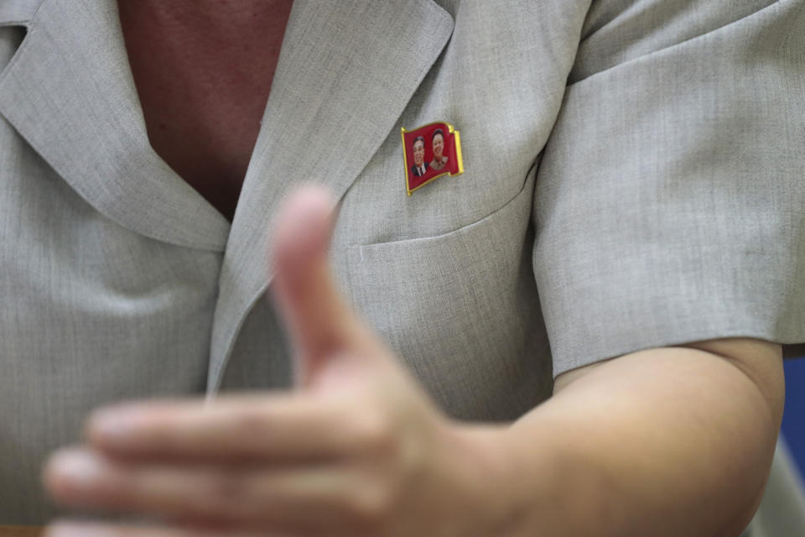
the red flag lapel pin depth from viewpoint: 417 millimeters
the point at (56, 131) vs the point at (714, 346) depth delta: 83 millimeters
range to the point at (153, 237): 445 millimeters
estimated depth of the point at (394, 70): 427 millimeters
